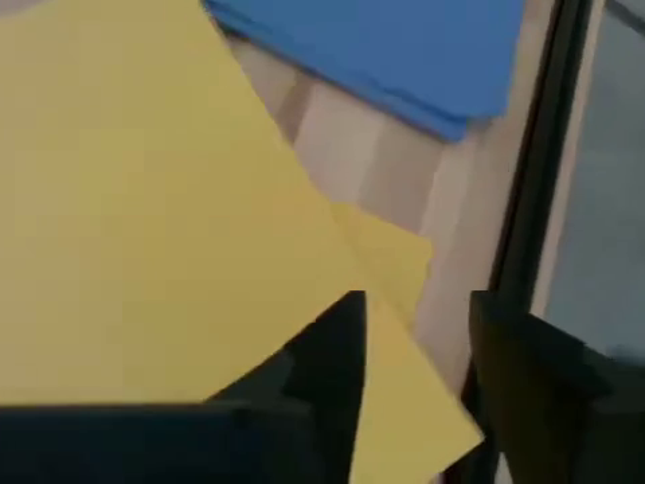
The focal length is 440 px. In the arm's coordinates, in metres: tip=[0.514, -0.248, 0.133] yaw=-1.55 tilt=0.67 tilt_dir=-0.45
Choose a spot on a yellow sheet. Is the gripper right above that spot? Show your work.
Yellow sheet: pixel (152, 253)
Going straight down, the gripper lands at: (318, 329)
Gap right in the image ≈ -0.080 m
Gap up in the image ≈ 0.035 m
Image right, in the arm's axes = (cos(yaw), sin(yaw)) = (cos(-1.55), sin(-1.55)) = (0.021, -1.000)
Image up, in the arm's axes = (-sin(yaw), cos(yaw)) = (1.000, 0.021)
Move = gap right × image right + gap up × image up = -0.080 × (0.021, -1.000) + 0.035 × (1.000, 0.021) = (0.033, 0.081) m
New position = tip + move = (0.514, -0.248) + (0.033, 0.081) = (0.547, -0.167) m
Distance to move = √(0.033² + 0.081²) = 0.087 m
Lined up (within 0.02 m)? 0.087 ≥ 0.02, so no
